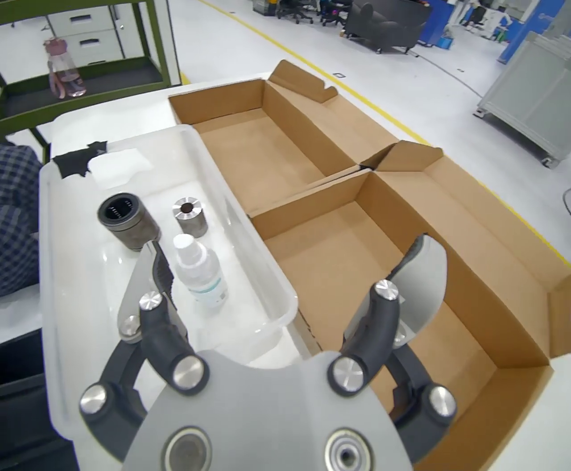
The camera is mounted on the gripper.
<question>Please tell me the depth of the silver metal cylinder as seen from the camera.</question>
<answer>281 mm</answer>
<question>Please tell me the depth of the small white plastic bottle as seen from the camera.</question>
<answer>190 mm</answer>
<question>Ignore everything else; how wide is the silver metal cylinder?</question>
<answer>35 mm</answer>
